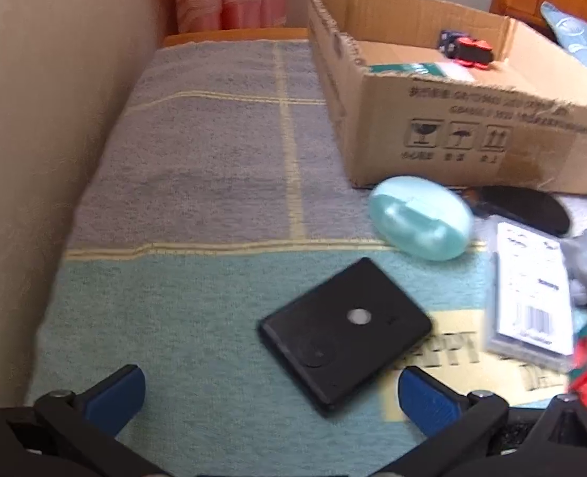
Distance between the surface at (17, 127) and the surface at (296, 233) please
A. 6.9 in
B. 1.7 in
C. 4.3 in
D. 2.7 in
A
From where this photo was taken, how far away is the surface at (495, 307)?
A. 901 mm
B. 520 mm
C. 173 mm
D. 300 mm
C
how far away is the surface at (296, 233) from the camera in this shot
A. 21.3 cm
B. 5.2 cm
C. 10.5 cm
A
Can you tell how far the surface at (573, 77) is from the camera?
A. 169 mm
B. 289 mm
B
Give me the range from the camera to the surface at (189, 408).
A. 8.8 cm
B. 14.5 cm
B
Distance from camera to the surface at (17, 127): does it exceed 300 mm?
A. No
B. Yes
A
